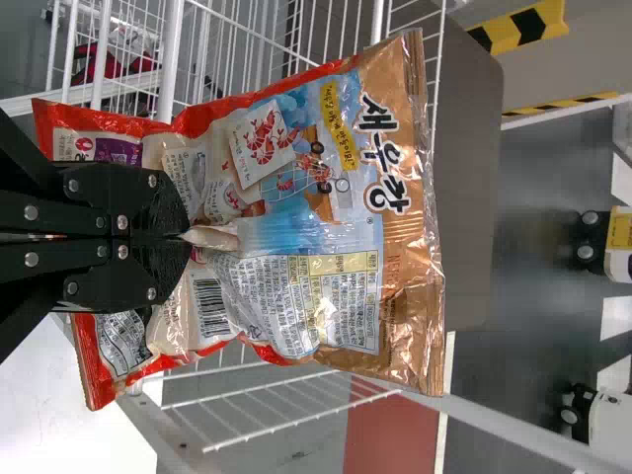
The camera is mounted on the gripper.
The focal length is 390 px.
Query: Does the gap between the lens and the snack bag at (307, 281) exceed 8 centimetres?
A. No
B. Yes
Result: B. Yes
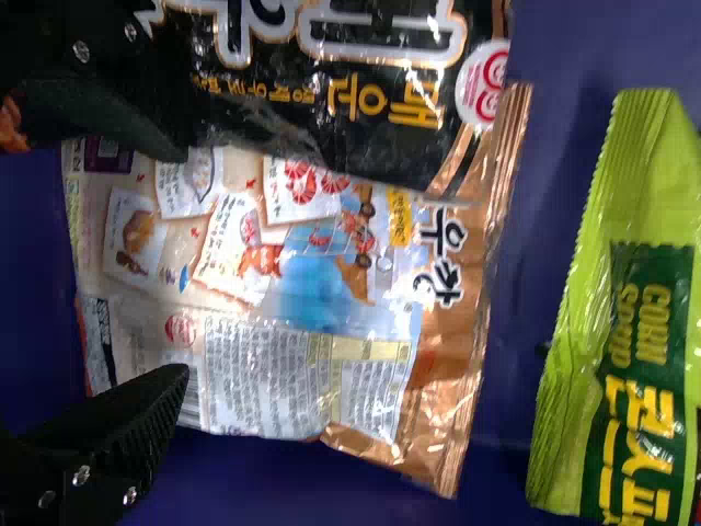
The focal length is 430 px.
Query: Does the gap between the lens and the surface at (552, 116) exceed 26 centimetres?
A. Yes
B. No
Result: B. No
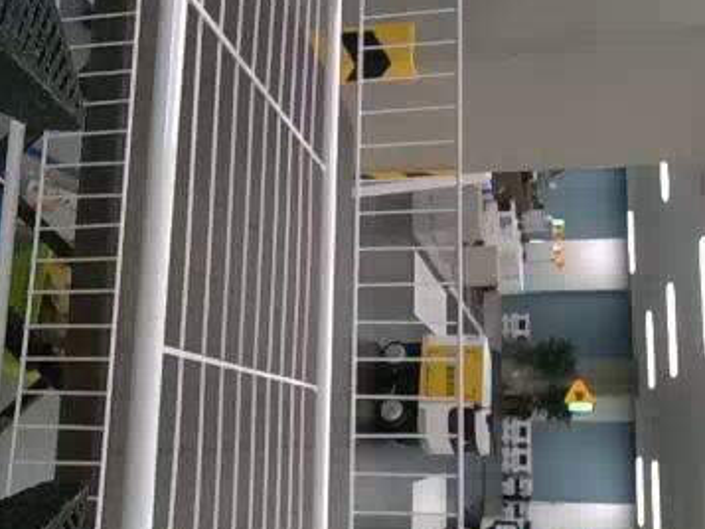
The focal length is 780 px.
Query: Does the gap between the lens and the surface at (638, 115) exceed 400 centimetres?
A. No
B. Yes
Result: A. No
